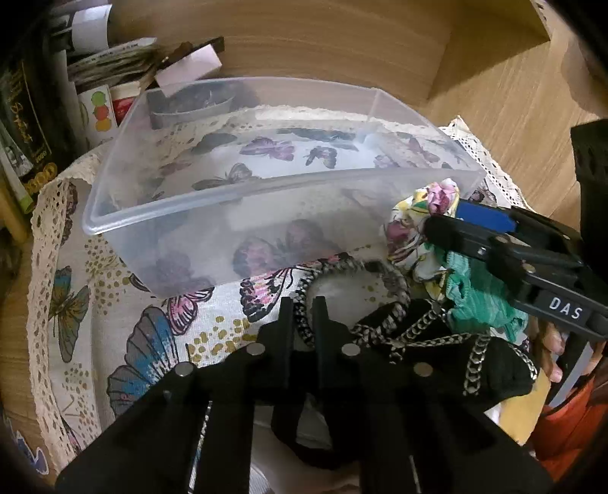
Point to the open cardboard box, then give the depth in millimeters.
The camera can't see the open cardboard box from here.
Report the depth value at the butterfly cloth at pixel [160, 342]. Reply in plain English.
Along the camera's viewing axis, the butterfly cloth at pixel [160, 342] is 97 mm out.
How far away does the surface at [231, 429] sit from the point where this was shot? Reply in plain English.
In this image, the depth of the surface at [231, 429] is roughly 44 mm.
